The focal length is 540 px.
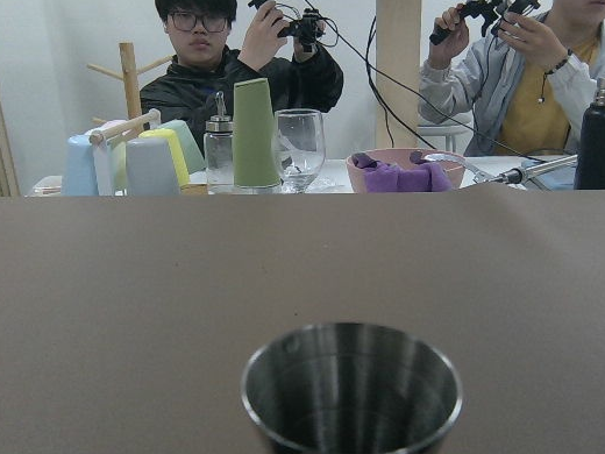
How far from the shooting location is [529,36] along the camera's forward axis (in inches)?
46.18

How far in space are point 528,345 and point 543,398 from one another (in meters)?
0.055

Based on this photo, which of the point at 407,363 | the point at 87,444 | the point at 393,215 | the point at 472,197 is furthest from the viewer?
the point at 472,197

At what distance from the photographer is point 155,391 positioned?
1.016 feet

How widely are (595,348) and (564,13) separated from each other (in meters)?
1.311

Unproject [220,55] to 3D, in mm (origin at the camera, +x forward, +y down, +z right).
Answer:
(1450, -455, -217)

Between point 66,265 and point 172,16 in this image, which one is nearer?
point 66,265

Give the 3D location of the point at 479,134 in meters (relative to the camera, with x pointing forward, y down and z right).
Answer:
(1.596, -0.275, 0.527)

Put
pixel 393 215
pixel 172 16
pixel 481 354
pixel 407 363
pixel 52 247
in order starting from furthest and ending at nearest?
pixel 172 16 → pixel 393 215 → pixel 52 247 → pixel 481 354 → pixel 407 363

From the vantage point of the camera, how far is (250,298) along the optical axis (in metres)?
0.416

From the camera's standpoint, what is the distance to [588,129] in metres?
0.776

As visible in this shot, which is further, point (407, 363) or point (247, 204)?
point (247, 204)

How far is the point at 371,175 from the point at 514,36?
647 mm

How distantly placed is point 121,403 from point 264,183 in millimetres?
518

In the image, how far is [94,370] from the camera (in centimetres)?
33.3

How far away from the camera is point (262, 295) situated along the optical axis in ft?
1.376

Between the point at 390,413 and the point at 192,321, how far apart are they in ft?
0.889

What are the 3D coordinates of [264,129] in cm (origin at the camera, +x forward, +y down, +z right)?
(76.6, -13.7, -5.3)

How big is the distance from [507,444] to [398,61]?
1040 mm

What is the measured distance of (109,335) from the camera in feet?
1.219

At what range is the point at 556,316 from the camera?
0.371 m

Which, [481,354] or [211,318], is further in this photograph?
[211,318]

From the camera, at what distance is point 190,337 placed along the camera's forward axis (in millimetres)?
365
